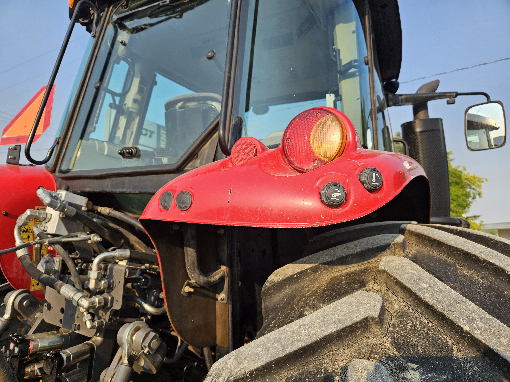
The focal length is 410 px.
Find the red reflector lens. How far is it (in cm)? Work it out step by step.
Pixel: (313, 139)
Endpoints: (288, 160), (338, 119)
Size in the image = √((338 - 288)² + (160 - 119)²) = 65 px
True size ≈ 15.5 cm
Distance = focal length × true size / size in the image = 410 × 15.5 / 65 = 97.8 cm
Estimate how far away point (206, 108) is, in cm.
142.1
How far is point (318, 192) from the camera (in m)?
0.900
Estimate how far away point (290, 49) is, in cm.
145.3
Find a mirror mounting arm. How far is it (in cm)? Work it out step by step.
Pixel: (427, 97)
Endpoints: (386, 100), (487, 94)
Size in the image = √((487 - 386)² + (100 - 94)²) = 101 px
True size ≈ 55.9 cm
Distance = focal length × true size / size in the image = 410 × 55.9 / 101 = 226.9 cm
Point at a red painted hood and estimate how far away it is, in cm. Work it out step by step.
Pixel: (285, 189)
Endpoints: (144, 210), (424, 171)
Size in the image = √((424 - 144)² + (210 - 171)²) = 283 px
True size ≈ 64.9 cm
Distance = focal length × true size / size in the image = 410 × 64.9 / 283 = 94.0 cm
